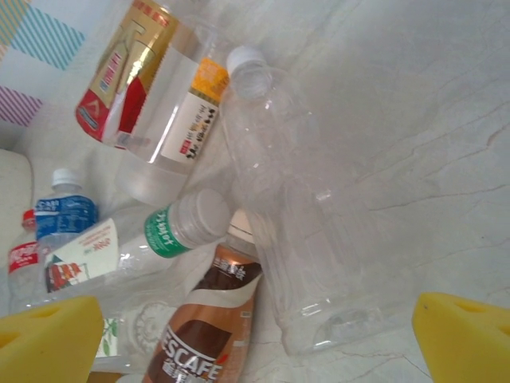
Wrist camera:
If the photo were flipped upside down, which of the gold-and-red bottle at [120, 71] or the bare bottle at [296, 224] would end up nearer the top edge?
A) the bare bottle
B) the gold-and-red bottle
A)
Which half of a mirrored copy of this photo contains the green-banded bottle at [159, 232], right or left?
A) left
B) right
B)
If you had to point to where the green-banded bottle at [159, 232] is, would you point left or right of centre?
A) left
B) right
A)
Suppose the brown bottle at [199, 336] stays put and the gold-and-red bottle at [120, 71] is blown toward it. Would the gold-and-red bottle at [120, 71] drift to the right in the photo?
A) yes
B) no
A)
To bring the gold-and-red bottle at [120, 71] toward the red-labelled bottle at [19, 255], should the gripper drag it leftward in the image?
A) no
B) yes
B)
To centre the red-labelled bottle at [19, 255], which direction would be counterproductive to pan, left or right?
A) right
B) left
A)
